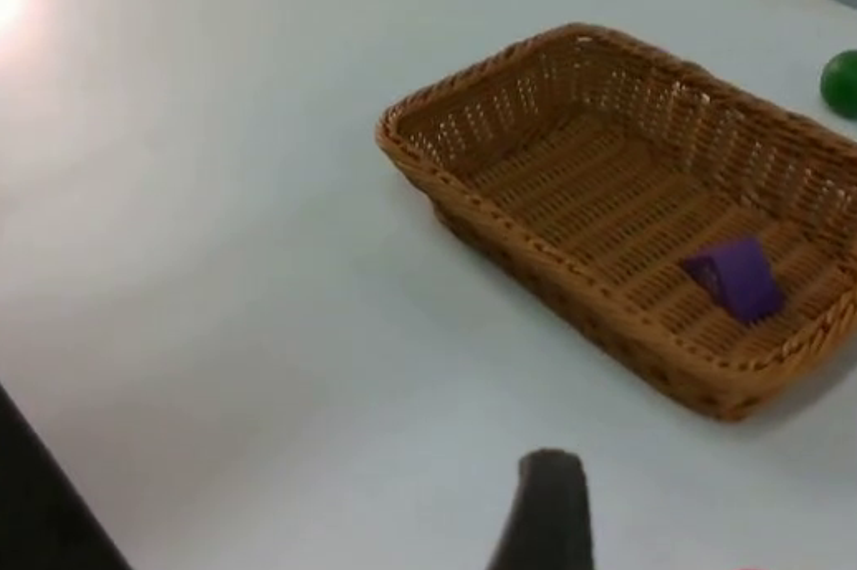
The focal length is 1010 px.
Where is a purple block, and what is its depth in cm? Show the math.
Location: (733, 270)
Opposite edges: (716, 245), (754, 321)
Span in pixels = sqrt((754 - 716)**2 + (321 - 245)**2) = 85 px
Real span ~ 4.5 cm
Distance from the camera = focal length * real span / span in pixels = 1010 * 4.5 / 85 = 53.5 cm
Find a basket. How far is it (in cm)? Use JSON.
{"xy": [586, 156], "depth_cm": 67.0}
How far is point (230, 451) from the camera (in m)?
0.50
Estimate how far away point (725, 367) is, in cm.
46.1
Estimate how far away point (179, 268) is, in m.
0.61
